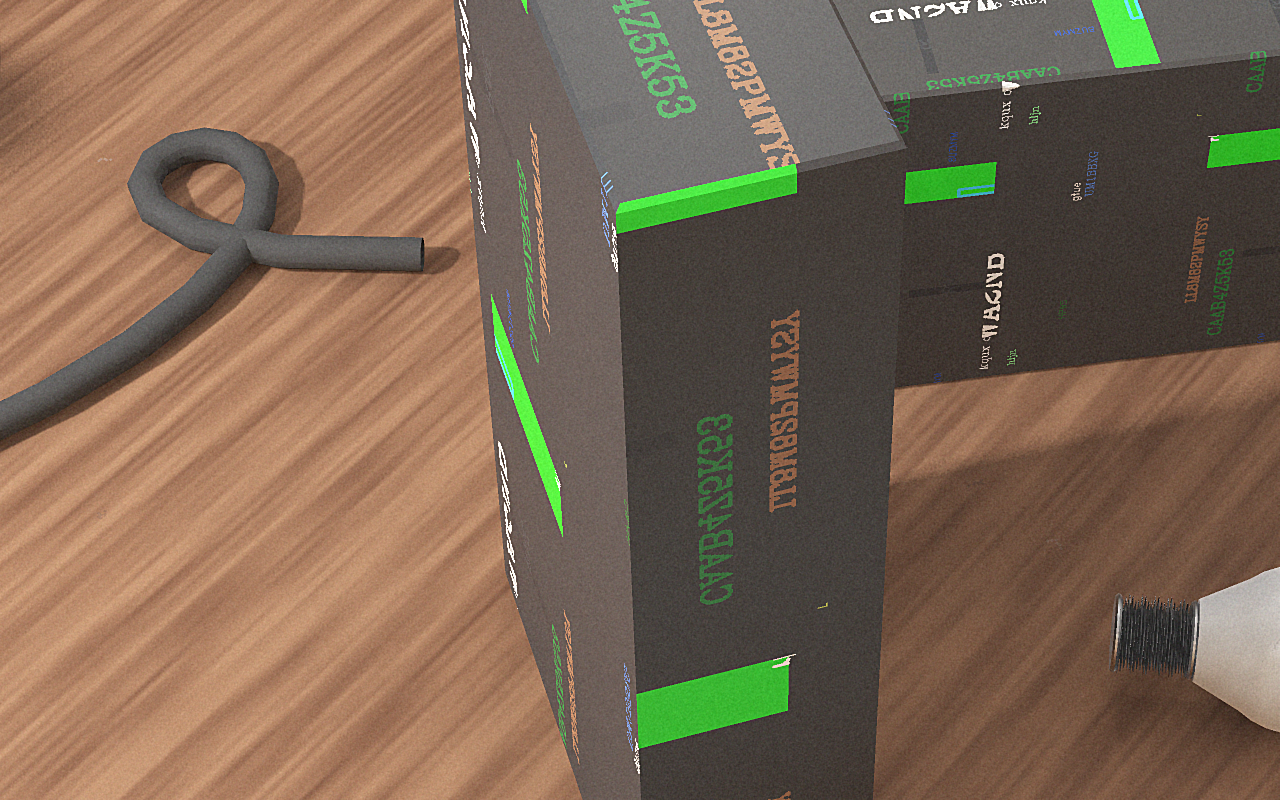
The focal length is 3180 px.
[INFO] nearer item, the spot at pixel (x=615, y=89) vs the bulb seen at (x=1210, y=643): spot at pixel (x=615, y=89)
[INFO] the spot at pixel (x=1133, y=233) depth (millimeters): 574
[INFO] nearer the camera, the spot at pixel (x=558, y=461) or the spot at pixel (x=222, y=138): spot at pixel (x=558, y=461)
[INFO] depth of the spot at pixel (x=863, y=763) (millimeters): 480
